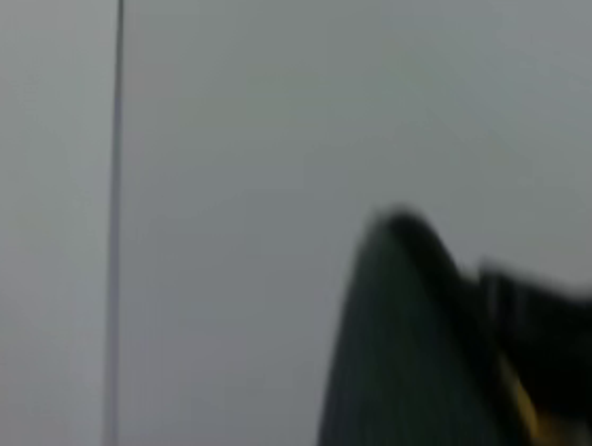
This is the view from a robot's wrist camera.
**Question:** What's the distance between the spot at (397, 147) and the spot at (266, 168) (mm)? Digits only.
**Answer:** 94

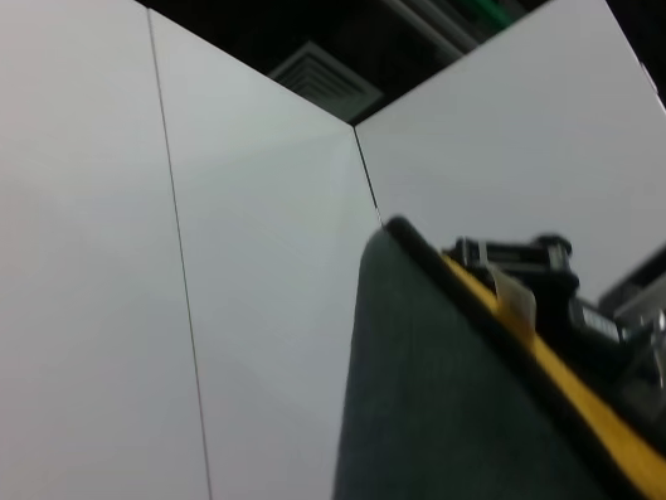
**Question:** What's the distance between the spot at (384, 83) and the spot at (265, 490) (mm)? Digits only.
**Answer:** 2049

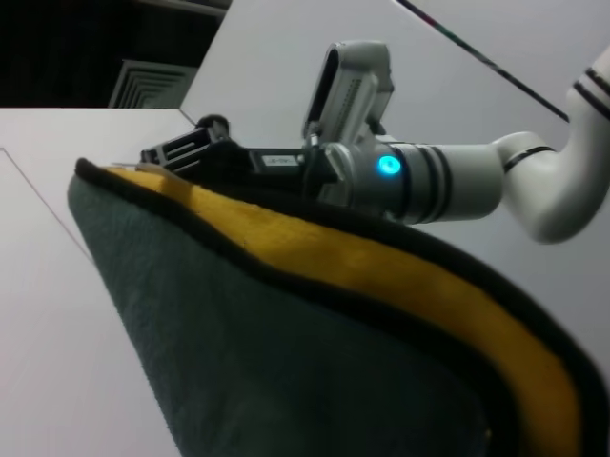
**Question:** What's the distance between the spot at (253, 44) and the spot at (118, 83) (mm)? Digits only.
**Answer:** 1374

